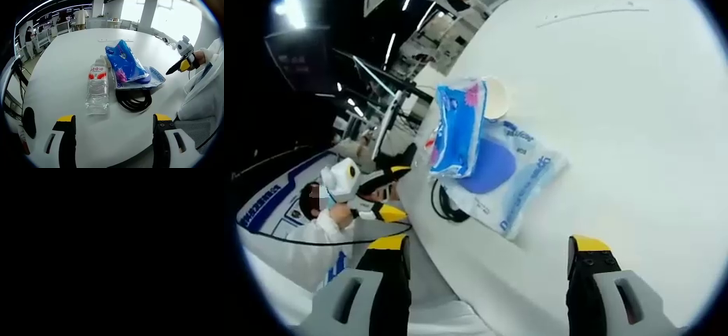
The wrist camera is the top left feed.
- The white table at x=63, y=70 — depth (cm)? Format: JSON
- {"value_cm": 23.9}
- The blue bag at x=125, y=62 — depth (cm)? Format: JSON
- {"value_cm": 19.7}
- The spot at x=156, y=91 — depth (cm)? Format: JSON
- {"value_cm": 23.4}
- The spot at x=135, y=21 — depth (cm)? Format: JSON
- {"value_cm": 244.2}
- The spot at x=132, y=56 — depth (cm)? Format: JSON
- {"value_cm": 19.7}
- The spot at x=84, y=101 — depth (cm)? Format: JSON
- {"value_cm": 17.9}
